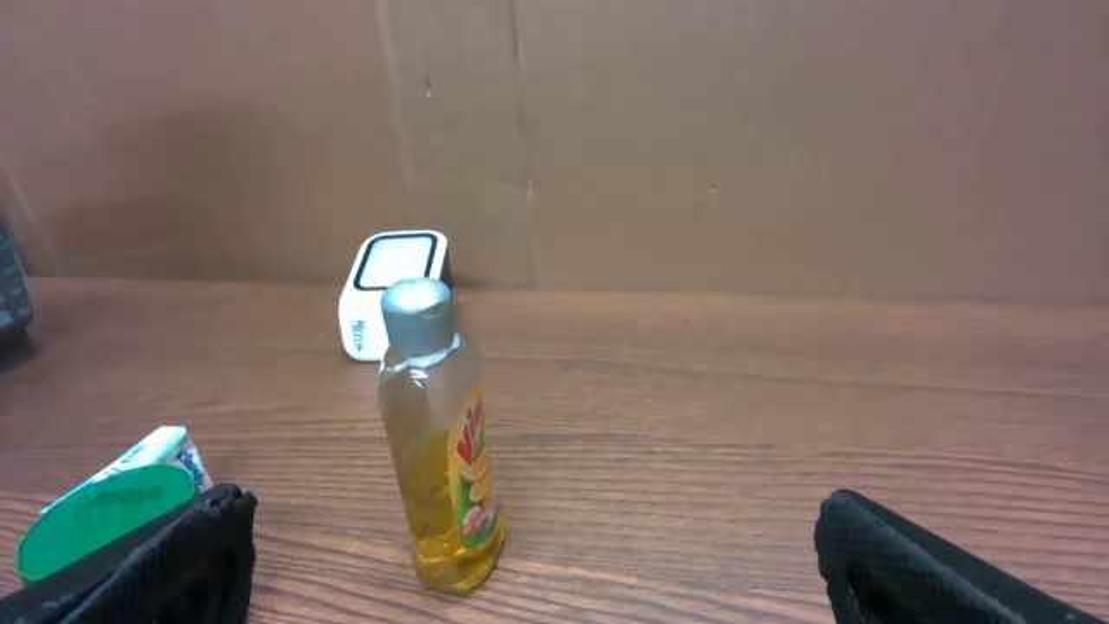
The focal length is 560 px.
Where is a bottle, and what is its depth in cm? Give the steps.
Location: (428, 382)
Endpoints: (388, 443), (484, 428)
Size in the image = sqrt((484 - 388)^2 + (443 - 428)^2) = 97 px
Physical size ≈ 4.5 cm
Distance from the camera = focal length * physical size / size in the image = 560 * 4.5 / 97 = 26.0 cm
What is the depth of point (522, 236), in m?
0.633
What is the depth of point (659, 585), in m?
0.291
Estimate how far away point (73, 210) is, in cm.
77.2
